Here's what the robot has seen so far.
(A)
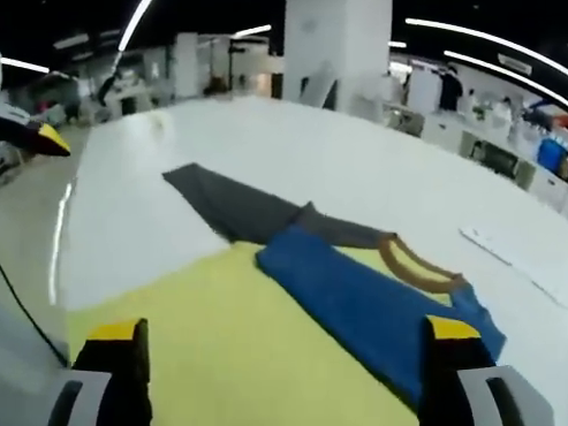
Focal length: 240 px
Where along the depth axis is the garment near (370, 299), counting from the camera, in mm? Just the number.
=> 242
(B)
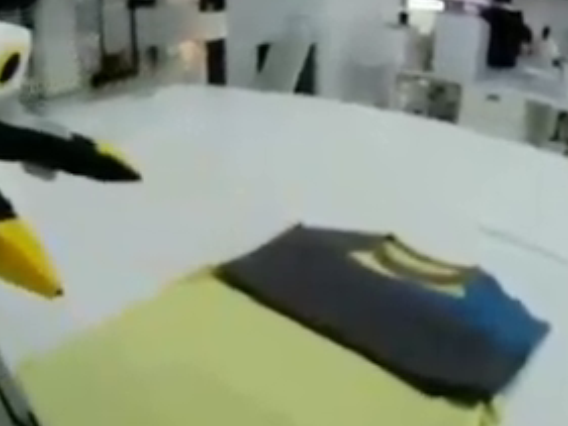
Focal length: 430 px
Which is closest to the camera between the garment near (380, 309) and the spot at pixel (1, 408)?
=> spot at pixel (1, 408)
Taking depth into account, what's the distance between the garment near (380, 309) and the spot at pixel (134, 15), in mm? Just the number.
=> 6688
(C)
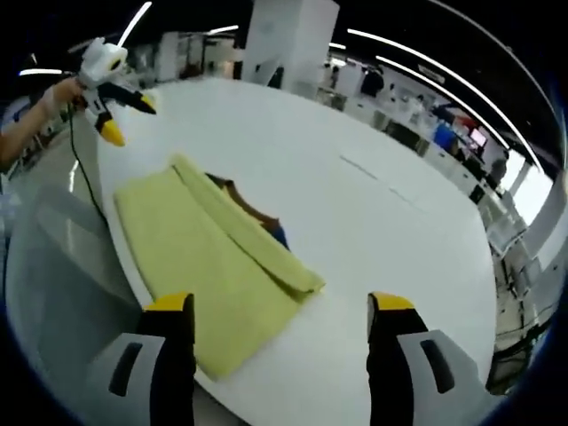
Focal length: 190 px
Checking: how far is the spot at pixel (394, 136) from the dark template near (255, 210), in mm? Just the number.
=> 3282
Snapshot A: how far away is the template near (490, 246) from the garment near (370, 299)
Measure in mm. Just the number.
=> 296
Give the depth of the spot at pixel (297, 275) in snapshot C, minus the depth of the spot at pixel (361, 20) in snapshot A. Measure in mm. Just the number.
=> -1861
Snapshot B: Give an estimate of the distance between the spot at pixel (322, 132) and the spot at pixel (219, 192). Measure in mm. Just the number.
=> 429
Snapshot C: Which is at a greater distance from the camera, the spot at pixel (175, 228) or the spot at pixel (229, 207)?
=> spot at pixel (229, 207)
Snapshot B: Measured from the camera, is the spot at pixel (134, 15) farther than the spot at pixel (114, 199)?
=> Yes.
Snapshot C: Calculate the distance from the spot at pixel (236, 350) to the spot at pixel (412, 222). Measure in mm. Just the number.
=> 440
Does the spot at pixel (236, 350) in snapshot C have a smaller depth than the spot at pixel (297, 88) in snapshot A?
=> Yes.
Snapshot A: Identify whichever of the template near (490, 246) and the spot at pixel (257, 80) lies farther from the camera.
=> spot at pixel (257, 80)
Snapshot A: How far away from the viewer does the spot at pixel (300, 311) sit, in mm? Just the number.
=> 234
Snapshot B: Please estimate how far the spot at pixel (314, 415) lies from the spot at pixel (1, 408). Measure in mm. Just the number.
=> 277
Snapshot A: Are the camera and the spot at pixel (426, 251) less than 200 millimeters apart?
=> No.
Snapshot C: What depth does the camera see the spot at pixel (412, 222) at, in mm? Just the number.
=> 373
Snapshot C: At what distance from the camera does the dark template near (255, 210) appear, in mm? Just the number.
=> 307
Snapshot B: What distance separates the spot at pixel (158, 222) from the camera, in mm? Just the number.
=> 600
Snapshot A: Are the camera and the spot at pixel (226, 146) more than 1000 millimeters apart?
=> No.
